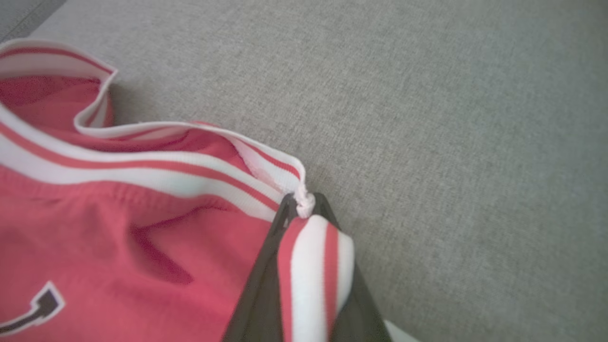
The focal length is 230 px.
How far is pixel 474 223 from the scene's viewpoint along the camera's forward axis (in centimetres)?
10.3

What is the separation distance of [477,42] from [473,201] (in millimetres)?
106

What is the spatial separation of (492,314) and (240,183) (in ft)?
0.39

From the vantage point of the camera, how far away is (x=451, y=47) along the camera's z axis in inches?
5.45

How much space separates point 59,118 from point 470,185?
0.20 meters

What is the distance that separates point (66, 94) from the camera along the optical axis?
0.11 meters

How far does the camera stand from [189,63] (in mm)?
134

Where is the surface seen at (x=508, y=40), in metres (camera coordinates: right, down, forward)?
(0.130, -0.090, 0.140)

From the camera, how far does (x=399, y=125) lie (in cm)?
11.9

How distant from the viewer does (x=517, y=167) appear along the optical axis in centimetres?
11.3

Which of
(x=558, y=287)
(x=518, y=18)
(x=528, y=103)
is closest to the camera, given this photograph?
(x=558, y=287)

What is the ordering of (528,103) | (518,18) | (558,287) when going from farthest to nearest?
(518,18) → (528,103) → (558,287)

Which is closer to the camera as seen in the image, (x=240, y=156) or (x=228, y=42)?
(x=240, y=156)

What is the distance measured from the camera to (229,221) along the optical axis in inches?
3.77

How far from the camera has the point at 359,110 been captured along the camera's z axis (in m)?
0.12

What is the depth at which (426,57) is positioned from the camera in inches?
5.36

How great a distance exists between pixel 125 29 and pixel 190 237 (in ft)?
0.51

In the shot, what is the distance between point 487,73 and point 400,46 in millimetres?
53

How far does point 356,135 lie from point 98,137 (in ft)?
0.39

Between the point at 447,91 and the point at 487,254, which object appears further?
the point at 447,91

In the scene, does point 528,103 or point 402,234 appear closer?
point 402,234

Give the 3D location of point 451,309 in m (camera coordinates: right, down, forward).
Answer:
(0.059, 0.052, 0.092)

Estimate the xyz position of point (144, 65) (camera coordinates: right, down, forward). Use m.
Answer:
(-0.095, -0.069, 0.134)
